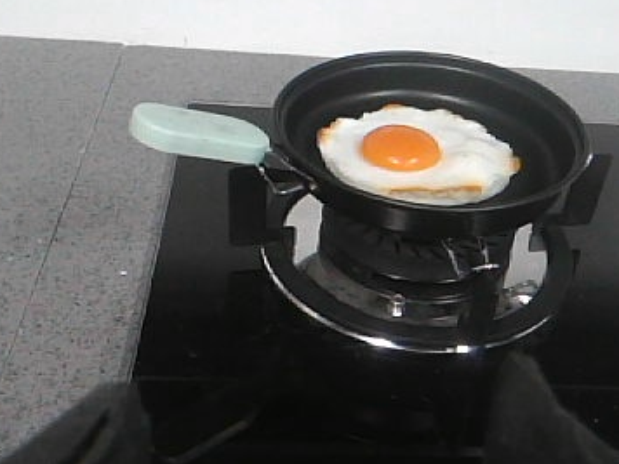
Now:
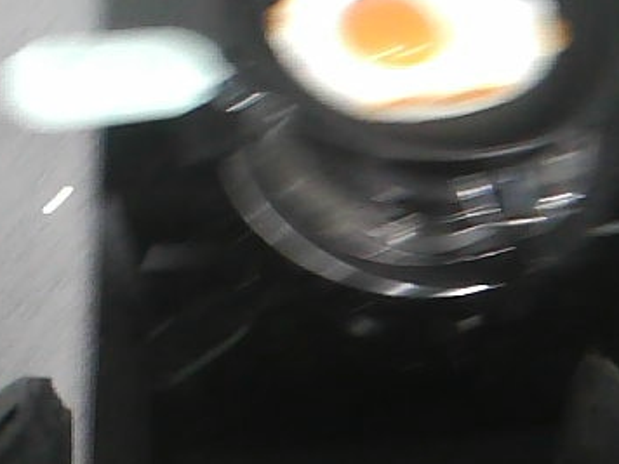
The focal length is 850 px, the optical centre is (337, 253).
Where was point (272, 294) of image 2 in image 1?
[289, 343]
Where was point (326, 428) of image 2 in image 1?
[326, 435]
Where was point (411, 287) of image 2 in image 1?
[403, 344]
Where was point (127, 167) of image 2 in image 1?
[183, 254]
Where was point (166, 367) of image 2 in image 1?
[198, 383]
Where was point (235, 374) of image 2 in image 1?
[254, 392]
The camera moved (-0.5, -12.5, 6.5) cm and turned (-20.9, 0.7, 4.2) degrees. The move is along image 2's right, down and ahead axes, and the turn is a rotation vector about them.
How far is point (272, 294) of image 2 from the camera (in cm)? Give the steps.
Same point in image 1: (289, 343)
Lens distortion: small
With the camera's turn undone = (289, 343) rotated by (20.9, -0.7, -4.2) degrees = (272, 32)
Shift in y = 32 - 294 = -262 px
Pixels from centre = 32 - 253 = -221 px
Depth = (focal length * move down - pixels from centre * move ahead) / shift = (850 * (-12.5) - (-221) * 6.5) / (-262) = (-10625 - (-1436.5)) / (-262) = -9188.5 / (-262) = 35.1 cm
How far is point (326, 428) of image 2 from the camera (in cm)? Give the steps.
Same point in image 1: (326, 435)
Lens distortion: small
With the camera's turn undone = (326, 435) rotated by (20.9, -0.7, -4.2) degrees = (317, 122)
Shift in y = 122 - 428 = -306 px
Pixels from centre = 122 - 253 = -131 px
Depth = (focal length * move down - pixels from centre * move ahead) / shift = (850 * (-12.5) - (-131) * 6.5) / (-306) = (-10625 - (-851.5)) / (-306) = -9773.5 / (-306) = 31.9 cm
